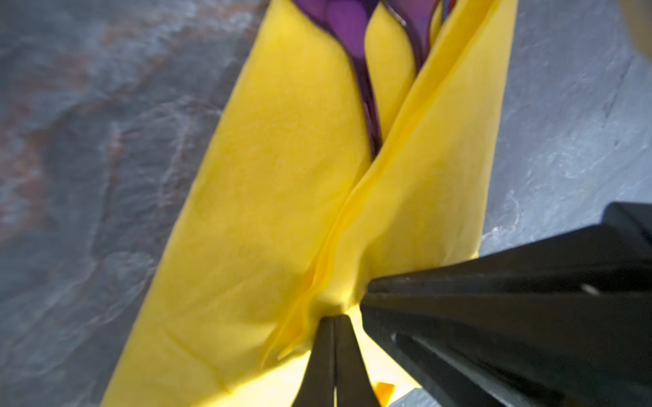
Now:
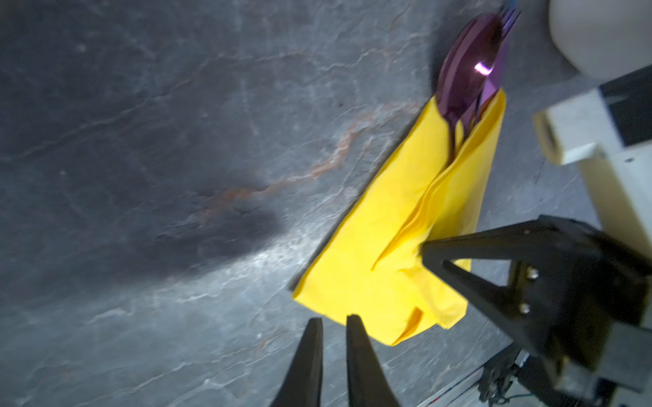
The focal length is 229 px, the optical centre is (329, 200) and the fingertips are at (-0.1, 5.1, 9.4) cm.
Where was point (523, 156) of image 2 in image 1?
[580, 71]
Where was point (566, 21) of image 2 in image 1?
out of view
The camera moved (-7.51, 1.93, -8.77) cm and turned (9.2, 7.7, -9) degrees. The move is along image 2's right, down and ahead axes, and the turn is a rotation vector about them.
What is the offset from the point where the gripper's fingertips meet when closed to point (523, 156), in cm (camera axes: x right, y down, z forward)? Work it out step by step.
Match in image 1: (580, 71)
Lens distortion: small
Corrected for the turn = (580, 71) rotated by (-9.2, -7.7, 9) degrees = (521, 158)
Parallax in x = 521 - 523 = -2 px, too small to triangulate
Depth ≈ 21.7 cm
Right of the camera ≈ 18.3 cm
Down from the camera ≈ -3.9 cm
Offset = (right, down, depth) - fingertips = (18.3, -3.9, 21.7) - (-0.1, 5.1, 9.4) = (18.4, -9.0, 12.3) cm
Between the fingers? no
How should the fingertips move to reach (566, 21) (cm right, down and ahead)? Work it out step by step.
Match in image 1: out of view, so can't triangulate
Depth ≈ 17.0 cm
Right of the camera ≈ 17.7 cm
Down from the camera ≈ -12.5 cm
Offset = (right, down, depth) - fingertips = (17.7, -12.5, 17.0) - (-0.1, 5.1, 9.4) = (17.8, -17.6, 7.6) cm
Between the fingers? no
